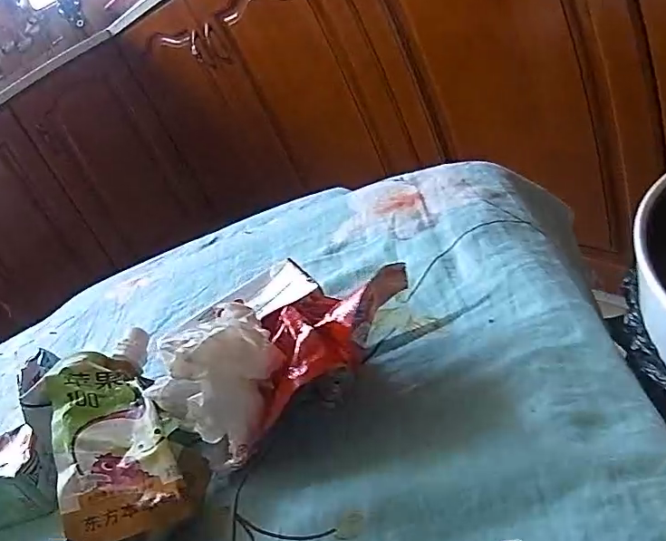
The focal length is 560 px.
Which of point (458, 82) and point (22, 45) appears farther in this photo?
point (22, 45)

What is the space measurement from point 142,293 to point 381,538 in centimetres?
31.3

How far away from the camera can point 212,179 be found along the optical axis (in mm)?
1564

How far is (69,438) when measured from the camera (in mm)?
209

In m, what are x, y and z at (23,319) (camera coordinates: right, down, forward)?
(-0.849, 0.103, 1.373)

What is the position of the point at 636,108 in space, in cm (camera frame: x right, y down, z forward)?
(38.2, -22.3, 61.7)

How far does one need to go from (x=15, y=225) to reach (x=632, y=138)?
1.408 meters

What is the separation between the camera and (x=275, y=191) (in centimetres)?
138.4

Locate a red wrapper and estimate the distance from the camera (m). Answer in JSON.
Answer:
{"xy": [316, 337], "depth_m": 0.205}

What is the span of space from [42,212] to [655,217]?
1.487m

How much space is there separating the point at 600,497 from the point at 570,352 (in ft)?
0.214

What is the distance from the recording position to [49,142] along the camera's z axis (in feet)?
4.465

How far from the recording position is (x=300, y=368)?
0.198m

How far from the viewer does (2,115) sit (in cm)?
127.1

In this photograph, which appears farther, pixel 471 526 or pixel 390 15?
pixel 390 15

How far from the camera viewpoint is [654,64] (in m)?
0.565

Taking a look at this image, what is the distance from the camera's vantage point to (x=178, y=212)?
161.8 centimetres

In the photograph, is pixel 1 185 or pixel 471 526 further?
pixel 1 185
